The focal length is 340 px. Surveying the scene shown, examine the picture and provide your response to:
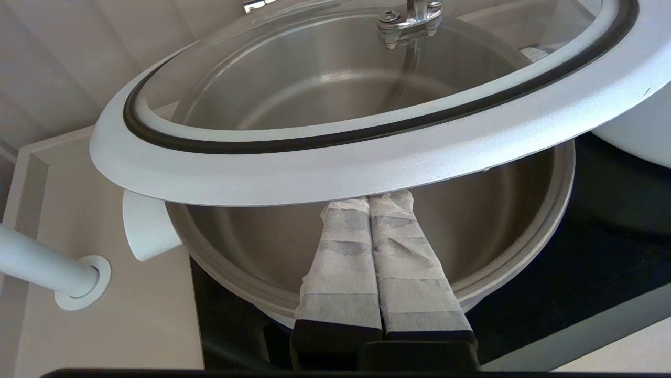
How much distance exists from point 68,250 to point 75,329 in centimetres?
9.5

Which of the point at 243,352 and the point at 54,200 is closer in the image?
the point at 243,352

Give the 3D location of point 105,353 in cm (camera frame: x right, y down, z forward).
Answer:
(-21.2, 14.8, 31.4)

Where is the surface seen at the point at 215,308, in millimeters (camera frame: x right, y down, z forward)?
(-114, 110, 325)

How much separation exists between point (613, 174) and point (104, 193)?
1.939 ft

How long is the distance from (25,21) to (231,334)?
37.9cm

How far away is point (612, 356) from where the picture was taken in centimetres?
28.4

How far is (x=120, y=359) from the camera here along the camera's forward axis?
1.016ft

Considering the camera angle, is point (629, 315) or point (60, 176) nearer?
point (629, 315)

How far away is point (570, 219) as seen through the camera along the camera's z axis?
353 mm

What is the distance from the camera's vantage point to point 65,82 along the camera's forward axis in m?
0.41

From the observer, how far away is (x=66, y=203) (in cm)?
41.4

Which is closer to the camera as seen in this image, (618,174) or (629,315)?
(629,315)

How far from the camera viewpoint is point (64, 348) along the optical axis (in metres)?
0.32

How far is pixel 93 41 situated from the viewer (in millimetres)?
387

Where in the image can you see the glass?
(325, 78)

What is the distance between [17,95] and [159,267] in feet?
0.91

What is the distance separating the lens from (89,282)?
1.133 ft
